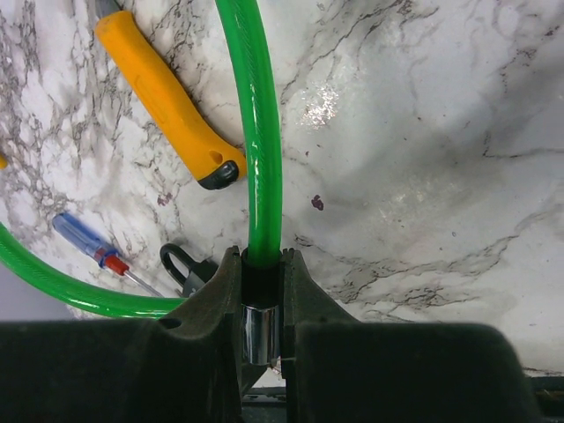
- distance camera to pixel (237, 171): 0.196 m
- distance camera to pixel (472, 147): 0.143 m
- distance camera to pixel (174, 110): 0.199 m
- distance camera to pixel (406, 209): 0.173 m
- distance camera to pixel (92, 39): 0.236 m
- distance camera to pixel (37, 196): 0.443 m
